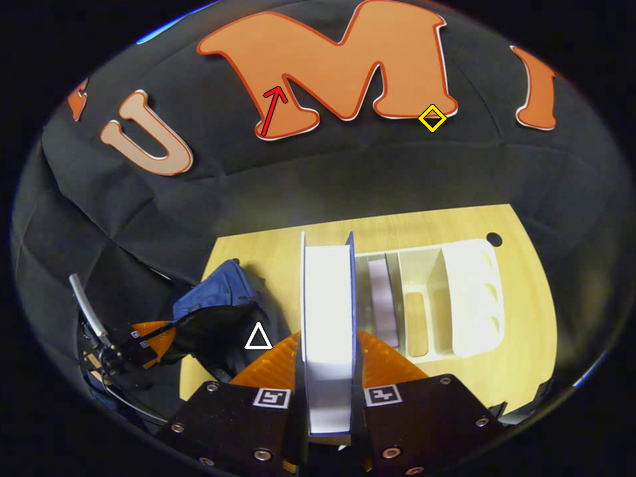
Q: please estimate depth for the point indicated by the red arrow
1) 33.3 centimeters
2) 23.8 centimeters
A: 2)
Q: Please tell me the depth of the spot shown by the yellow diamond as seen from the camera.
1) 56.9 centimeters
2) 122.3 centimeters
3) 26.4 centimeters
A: 3)
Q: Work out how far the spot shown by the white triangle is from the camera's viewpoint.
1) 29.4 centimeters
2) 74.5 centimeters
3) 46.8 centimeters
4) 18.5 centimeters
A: 3)
